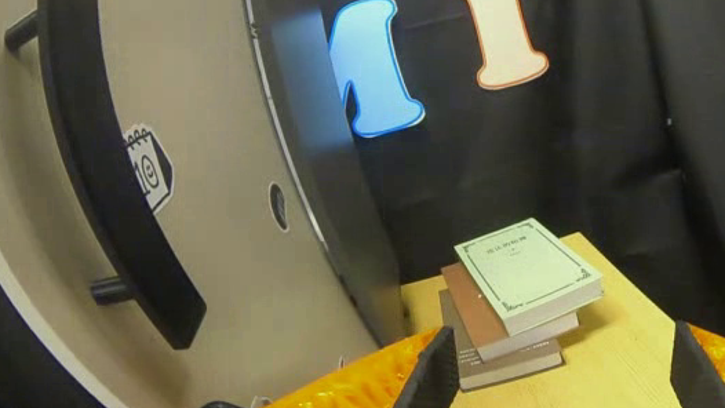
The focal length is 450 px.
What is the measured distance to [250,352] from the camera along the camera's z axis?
0.849 ft

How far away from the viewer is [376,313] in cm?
50.4

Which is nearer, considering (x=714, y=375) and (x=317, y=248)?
(x=714, y=375)

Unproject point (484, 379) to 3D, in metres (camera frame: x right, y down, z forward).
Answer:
(0.159, 0.309, 0.617)

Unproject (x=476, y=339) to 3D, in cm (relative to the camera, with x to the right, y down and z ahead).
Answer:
(14.8, 22.5, 60.2)

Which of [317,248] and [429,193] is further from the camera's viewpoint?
[429,193]

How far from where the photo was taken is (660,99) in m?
0.745

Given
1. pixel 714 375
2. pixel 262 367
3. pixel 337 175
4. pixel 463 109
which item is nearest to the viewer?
pixel 714 375

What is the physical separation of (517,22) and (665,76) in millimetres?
348

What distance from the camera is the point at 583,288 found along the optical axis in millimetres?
572

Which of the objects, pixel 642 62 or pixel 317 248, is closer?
pixel 317 248

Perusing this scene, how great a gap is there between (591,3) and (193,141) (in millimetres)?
874

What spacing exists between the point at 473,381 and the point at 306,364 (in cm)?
39.1

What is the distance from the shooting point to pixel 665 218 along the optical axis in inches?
32.63

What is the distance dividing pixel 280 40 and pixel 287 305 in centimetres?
27.2

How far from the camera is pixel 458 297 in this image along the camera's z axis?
2.364 ft

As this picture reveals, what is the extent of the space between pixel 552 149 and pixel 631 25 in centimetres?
37.0

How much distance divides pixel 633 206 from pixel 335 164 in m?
0.740

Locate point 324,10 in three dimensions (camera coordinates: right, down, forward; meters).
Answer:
(-0.108, -0.422, 0.820)

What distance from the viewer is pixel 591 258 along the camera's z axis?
2.627ft

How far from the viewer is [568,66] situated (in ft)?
2.790

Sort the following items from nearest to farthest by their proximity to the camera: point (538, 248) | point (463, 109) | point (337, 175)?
point (337, 175)
point (538, 248)
point (463, 109)

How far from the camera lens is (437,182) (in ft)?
3.085
